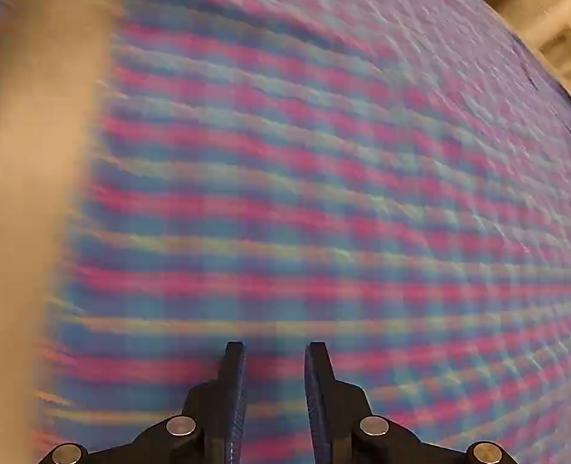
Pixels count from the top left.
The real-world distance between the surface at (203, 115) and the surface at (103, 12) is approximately four inches.
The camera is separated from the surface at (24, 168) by six inches.
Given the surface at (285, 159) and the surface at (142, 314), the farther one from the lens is the surface at (285, 159).
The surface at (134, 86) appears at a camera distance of seven inches.
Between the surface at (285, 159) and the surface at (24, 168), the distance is five inches.
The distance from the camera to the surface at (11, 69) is six inches.
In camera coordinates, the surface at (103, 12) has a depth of eight inches.
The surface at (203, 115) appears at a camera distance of eight inches.
